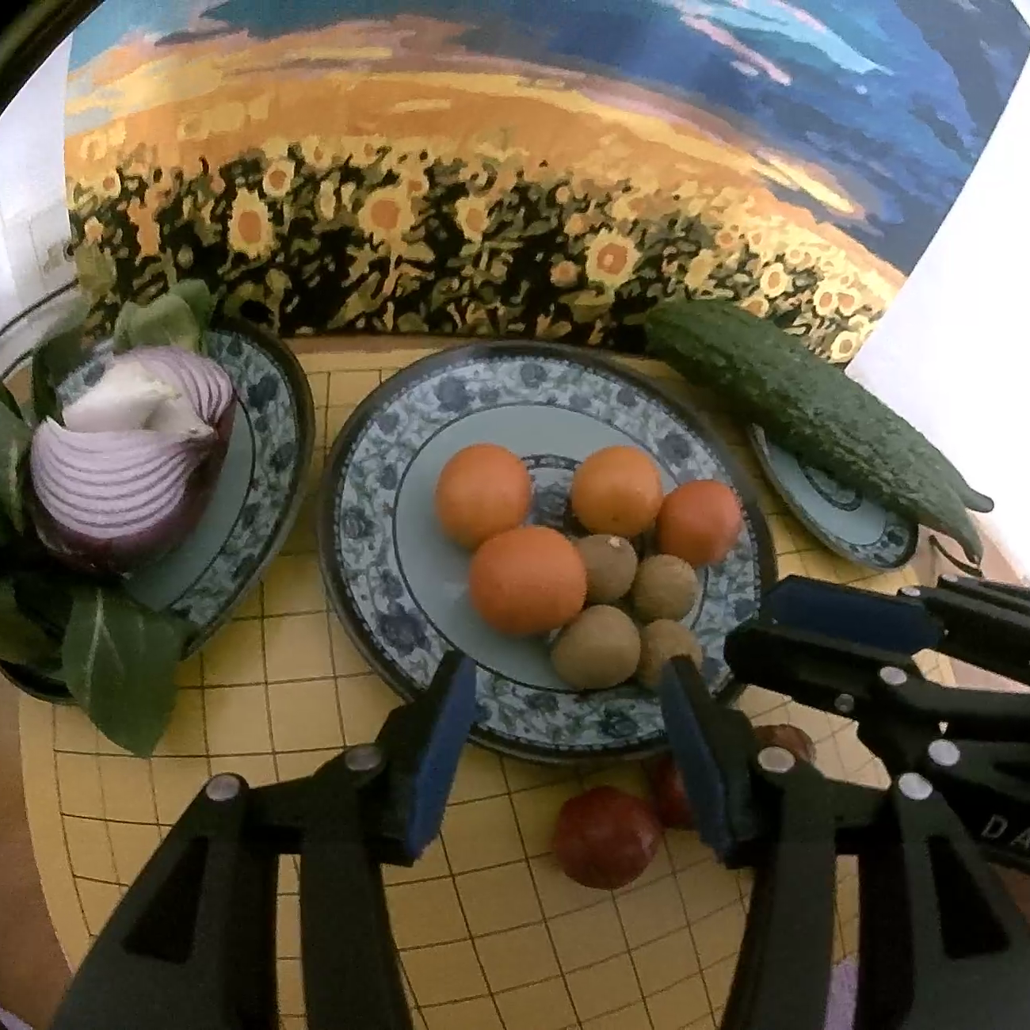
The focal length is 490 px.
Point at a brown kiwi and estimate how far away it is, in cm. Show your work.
Location: (595, 652)
Edge pixels: (566, 682), (632, 621)
Size in pixels = √((632 − 566)² + (682 − 621)²) = 90 px
True size ≈ 2.7 cm
Distance from the camera = focal length × true size / size in pixels = 490 × 2.7 / 90 = 14.7 cm
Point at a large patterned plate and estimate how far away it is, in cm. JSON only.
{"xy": [547, 402], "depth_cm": 21.1}
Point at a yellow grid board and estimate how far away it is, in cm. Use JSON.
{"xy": [503, 945], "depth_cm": 11.0}
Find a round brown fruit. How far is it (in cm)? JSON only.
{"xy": [604, 831], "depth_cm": 11.4}
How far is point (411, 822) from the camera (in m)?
0.067
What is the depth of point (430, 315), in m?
0.216
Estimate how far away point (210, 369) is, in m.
0.130
